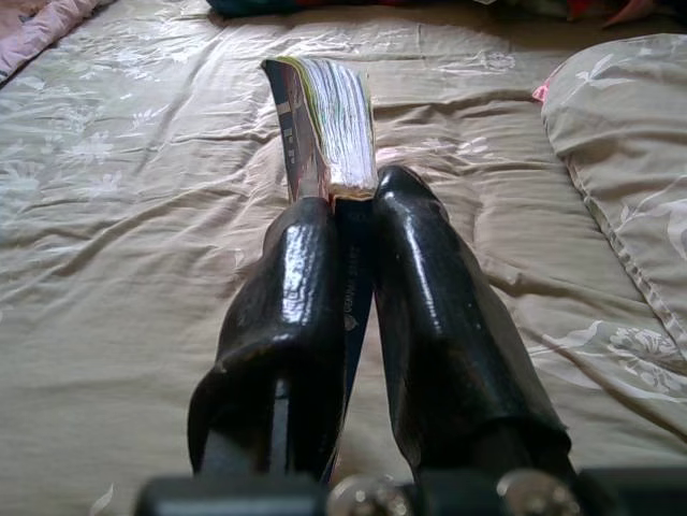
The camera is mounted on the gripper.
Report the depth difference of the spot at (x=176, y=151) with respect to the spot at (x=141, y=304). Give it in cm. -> 19.8 cm
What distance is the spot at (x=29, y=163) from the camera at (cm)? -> 60.9 cm
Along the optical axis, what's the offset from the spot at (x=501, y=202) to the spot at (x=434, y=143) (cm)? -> 9.5 cm
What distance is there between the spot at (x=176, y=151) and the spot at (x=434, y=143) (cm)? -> 37.0 cm
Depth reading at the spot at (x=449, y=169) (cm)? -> 55.7 cm
